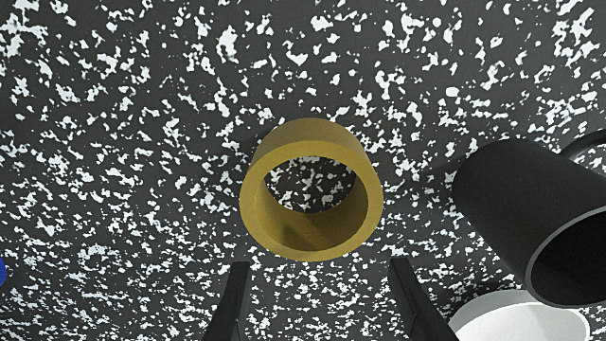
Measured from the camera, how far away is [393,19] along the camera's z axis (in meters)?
0.180

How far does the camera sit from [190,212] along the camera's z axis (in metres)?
0.248

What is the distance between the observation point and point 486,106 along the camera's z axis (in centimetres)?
20.5

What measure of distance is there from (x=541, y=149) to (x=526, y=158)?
0.067ft

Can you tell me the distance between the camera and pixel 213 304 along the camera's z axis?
301 millimetres

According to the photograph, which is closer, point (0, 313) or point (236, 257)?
point (236, 257)

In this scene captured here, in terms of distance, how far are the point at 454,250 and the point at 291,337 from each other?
0.205 m

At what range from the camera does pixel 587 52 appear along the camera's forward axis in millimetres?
188

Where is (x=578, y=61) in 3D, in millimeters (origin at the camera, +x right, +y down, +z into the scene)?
(187, -74, 191)

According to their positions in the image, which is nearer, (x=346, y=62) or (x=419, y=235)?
(x=346, y=62)

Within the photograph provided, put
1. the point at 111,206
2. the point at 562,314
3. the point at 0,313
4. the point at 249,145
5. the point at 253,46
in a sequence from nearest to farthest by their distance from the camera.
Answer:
the point at 253,46 → the point at 249,145 → the point at 111,206 → the point at 562,314 → the point at 0,313

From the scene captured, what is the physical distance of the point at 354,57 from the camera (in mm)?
190

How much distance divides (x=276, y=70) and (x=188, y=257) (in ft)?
0.636

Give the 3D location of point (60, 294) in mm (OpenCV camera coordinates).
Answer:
(-255, 130, 295)

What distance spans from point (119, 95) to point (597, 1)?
32.1 cm

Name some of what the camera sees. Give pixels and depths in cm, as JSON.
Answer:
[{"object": "mug", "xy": [536, 208], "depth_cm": 15.8}, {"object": "bowl", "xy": [517, 319], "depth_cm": 30.4}]

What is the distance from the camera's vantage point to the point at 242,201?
0.608 feet

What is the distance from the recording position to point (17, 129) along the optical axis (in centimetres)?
21.4
